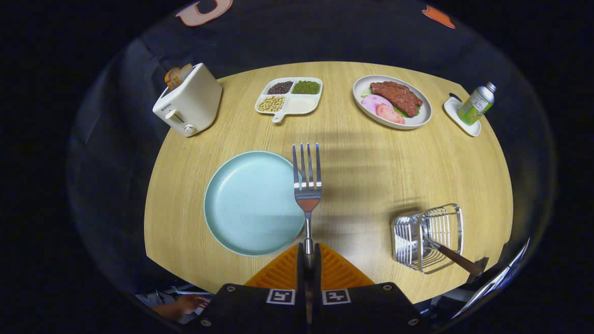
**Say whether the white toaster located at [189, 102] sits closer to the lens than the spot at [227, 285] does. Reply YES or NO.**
NO

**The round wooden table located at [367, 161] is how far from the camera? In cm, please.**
approximately 28.7 centimeters

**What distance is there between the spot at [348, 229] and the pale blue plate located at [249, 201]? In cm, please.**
approximately 18.0 centimeters

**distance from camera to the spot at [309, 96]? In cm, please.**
approximately 36.9 centimeters

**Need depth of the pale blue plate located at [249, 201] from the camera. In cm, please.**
approximately 29.0 centimeters

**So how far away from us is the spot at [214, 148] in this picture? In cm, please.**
approximately 37.4 centimeters

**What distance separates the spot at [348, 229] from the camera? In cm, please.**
approximately 24.4 centimeters

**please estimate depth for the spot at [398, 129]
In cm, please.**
approximately 30.2 centimeters

